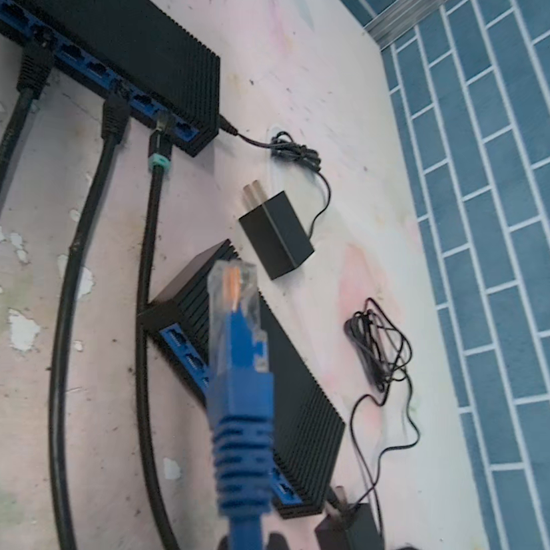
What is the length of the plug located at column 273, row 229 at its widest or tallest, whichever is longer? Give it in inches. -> It's about 2.6 in long.
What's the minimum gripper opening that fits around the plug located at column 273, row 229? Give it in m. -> Close to 0.039 m.
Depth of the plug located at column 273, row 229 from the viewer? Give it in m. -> About 0.311 m from the camera.
